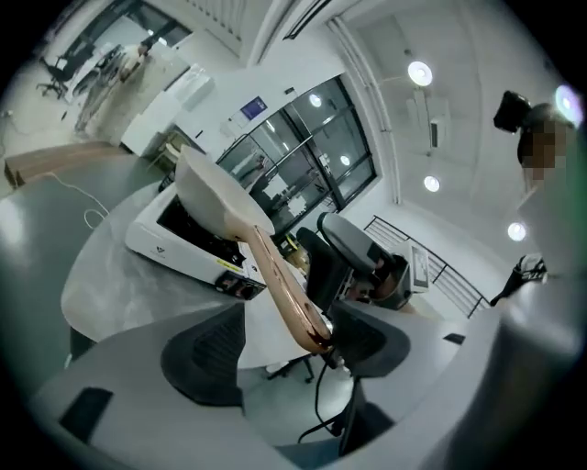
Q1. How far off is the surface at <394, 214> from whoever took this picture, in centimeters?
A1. ~422.3cm

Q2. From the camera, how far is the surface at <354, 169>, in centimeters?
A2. ~375.3cm

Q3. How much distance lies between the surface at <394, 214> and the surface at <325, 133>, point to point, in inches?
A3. ~143.0in

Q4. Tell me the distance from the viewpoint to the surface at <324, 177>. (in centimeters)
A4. ~346.1cm

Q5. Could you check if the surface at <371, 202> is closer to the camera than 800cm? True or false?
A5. true

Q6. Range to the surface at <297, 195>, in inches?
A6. ~136.4in

